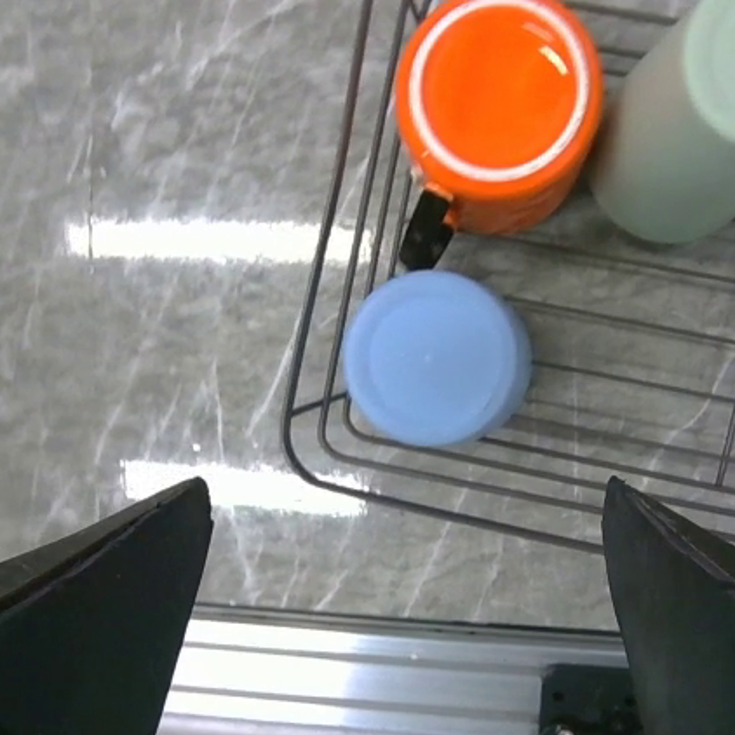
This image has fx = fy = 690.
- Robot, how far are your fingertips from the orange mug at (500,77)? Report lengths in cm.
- approximately 19.4 centimeters
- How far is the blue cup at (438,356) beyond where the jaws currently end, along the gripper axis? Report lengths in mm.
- approximately 83 millimeters
